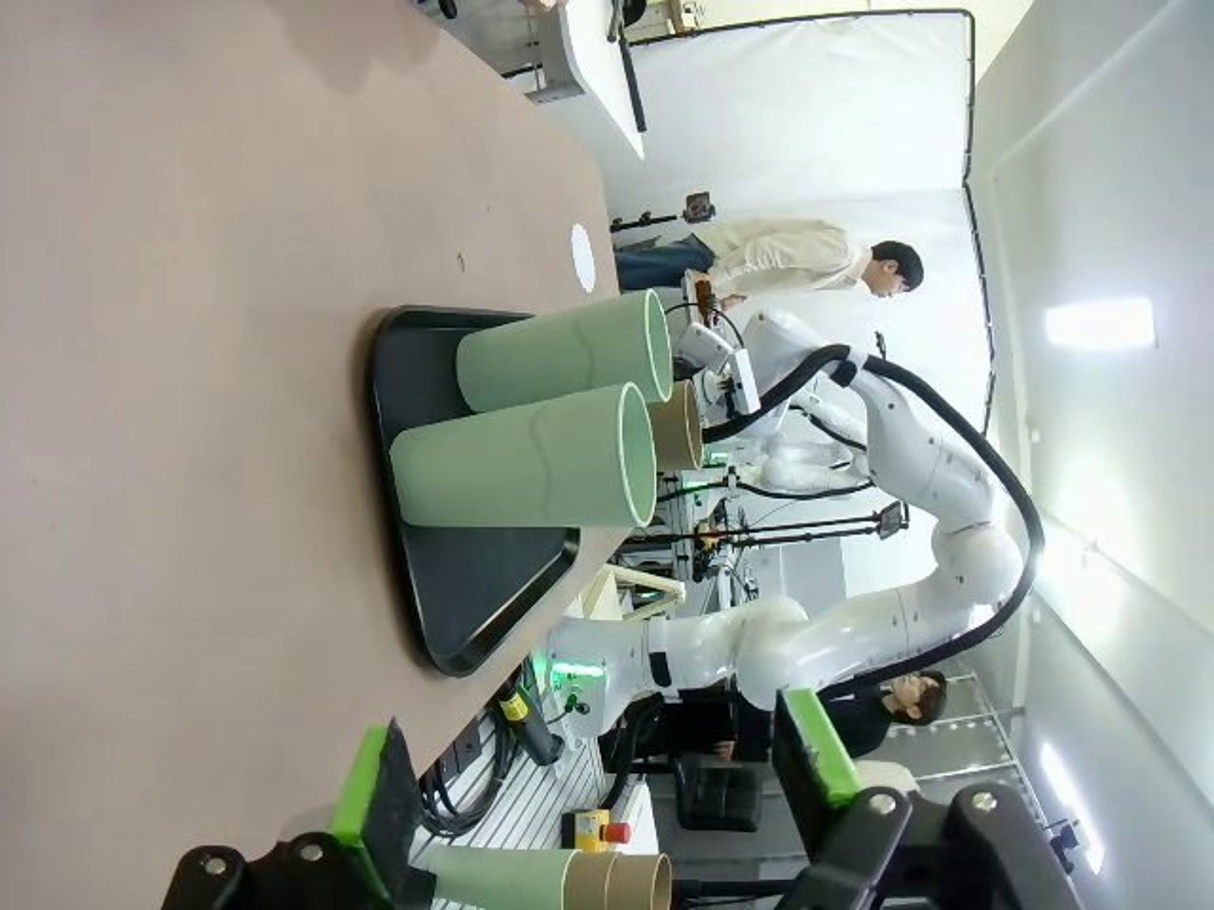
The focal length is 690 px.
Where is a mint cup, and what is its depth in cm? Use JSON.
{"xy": [609, 342], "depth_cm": 46.0}
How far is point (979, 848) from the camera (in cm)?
8.4
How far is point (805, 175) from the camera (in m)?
3.55
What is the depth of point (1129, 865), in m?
2.19
